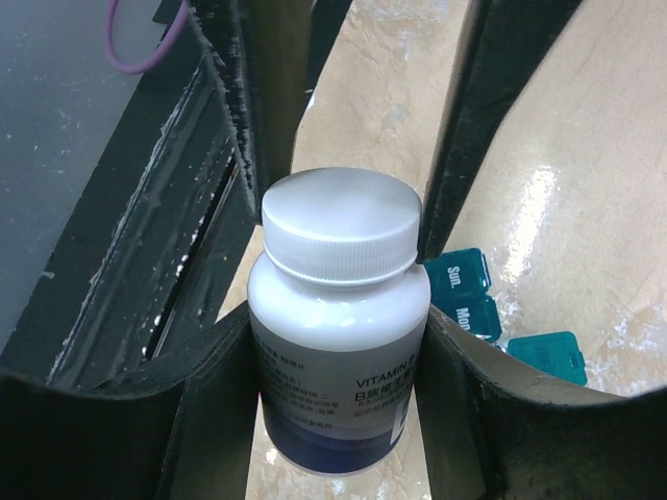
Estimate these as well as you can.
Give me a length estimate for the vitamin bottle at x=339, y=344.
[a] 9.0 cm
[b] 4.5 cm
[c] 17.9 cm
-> a
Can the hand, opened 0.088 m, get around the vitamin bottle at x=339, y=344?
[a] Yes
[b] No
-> a
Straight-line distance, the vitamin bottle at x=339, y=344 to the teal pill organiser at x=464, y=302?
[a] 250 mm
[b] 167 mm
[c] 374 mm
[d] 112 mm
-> b
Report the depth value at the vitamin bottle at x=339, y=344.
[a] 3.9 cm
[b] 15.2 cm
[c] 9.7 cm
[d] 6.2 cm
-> c
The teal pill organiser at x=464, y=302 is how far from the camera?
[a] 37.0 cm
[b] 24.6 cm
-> b
